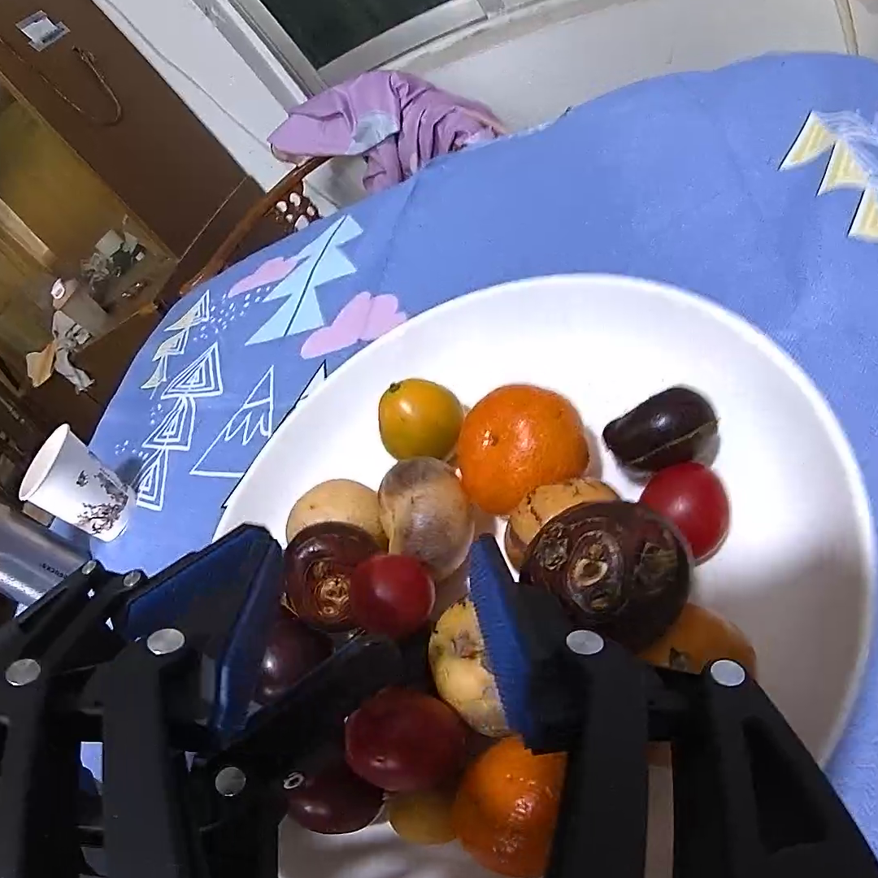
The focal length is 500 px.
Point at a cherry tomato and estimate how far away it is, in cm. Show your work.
Pixel: (392, 594)
Opposite edges: (349, 595), (436, 595)
Span in the image = 436 − 349 = 87 px
Actual span ≈ 2.7 cm
Distance = focal length × actual span ÷ span in the image = 500 × 2.7 ÷ 87 = 15.5 cm
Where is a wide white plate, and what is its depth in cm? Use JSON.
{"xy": [806, 434], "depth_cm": 11.1}
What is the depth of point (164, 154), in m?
1.047
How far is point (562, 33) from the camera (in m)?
0.803
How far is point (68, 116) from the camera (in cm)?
79.9
